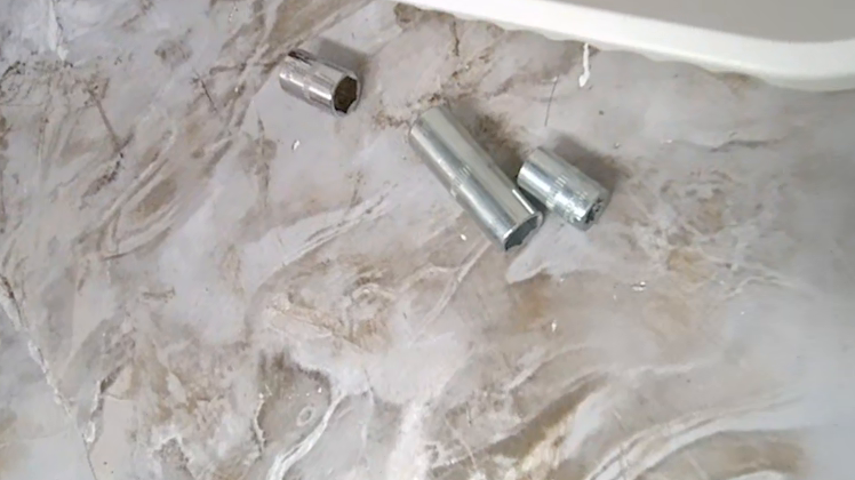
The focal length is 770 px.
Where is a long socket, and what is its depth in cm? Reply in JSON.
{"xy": [494, 204], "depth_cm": 22.9}
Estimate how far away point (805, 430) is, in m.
0.20
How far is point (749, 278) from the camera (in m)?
0.21
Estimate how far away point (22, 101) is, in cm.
35.6
